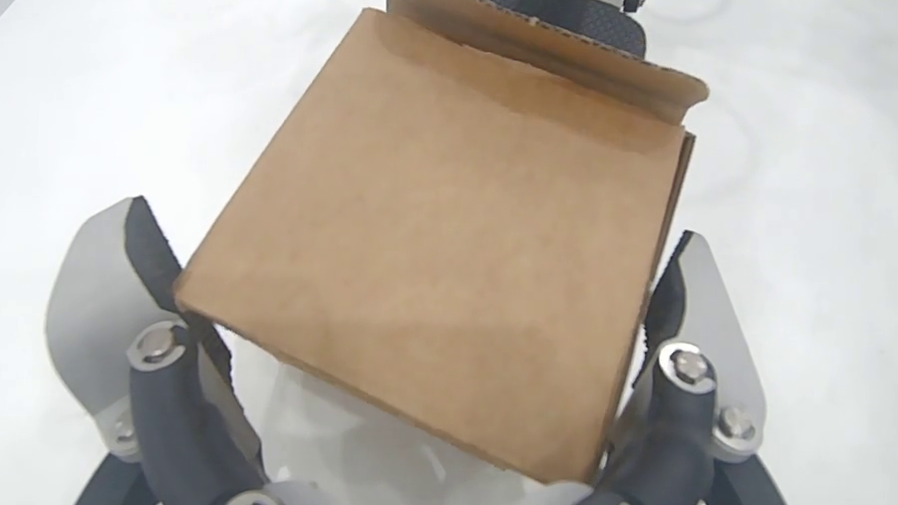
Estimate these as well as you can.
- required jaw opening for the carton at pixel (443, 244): 8.4 cm.
